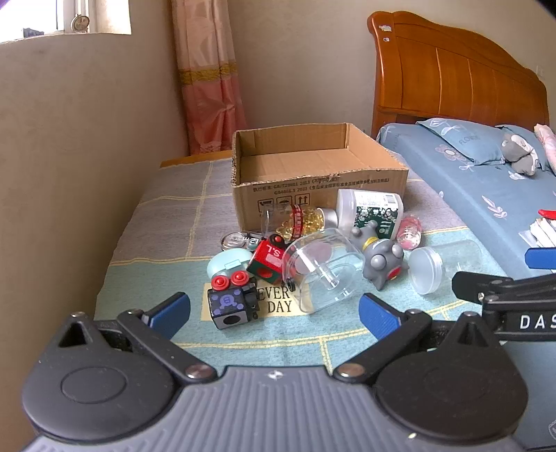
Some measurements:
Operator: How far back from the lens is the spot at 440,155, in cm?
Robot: 83.5cm
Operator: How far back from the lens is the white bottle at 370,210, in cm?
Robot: 30.0cm
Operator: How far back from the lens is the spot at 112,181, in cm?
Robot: 43.6cm
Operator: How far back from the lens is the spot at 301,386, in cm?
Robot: 5.2cm
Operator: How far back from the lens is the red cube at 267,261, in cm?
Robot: 26.9cm
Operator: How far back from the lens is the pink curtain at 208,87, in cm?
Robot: 83.7cm
